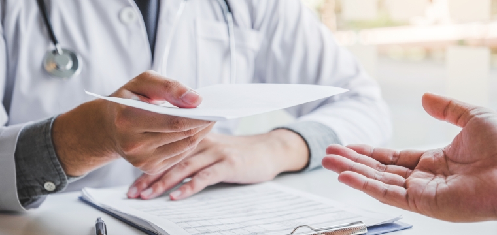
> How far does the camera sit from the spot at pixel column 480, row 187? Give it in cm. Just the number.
55
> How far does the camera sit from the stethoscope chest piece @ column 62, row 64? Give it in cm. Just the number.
79
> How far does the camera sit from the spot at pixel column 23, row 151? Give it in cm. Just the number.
68
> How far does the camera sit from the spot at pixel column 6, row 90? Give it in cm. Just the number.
81
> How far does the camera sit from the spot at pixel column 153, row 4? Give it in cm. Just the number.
88
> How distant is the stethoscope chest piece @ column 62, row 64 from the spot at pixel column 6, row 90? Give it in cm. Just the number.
8
